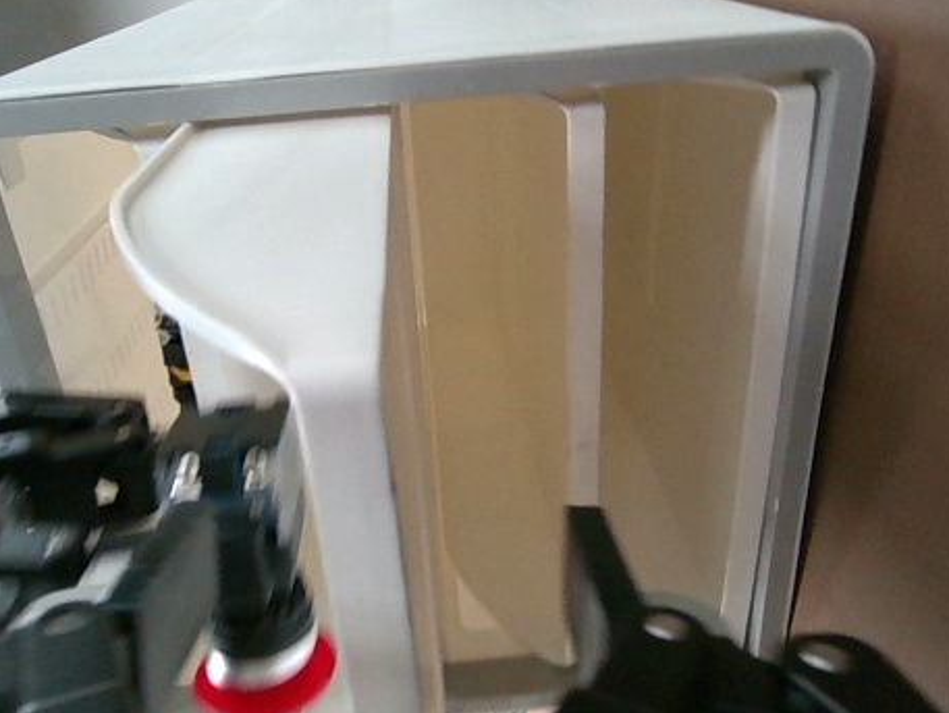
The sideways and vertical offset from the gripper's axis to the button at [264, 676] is 32 mm to the left and 42 mm down.
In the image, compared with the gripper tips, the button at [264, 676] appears lower.
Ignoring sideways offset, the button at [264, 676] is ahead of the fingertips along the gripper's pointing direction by 28 mm.
